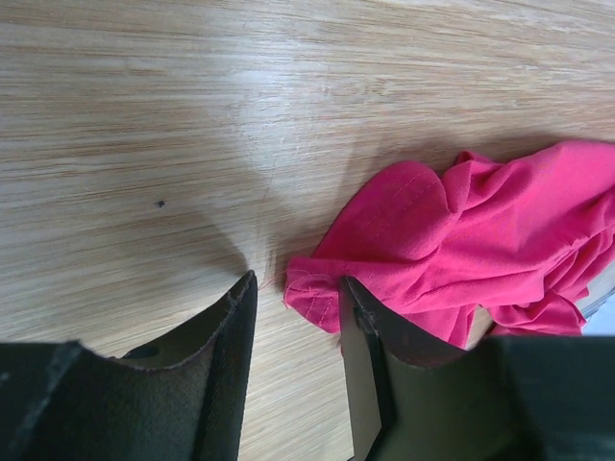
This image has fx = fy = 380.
<question>What's the approach-axis offset to the pink cloth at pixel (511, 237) from the fingertips?</question>
<answer>4.7 centimeters.</answer>
<question>Which way to the pink cloth from the tool tip, left or right?</question>
<answer>Right.</answer>
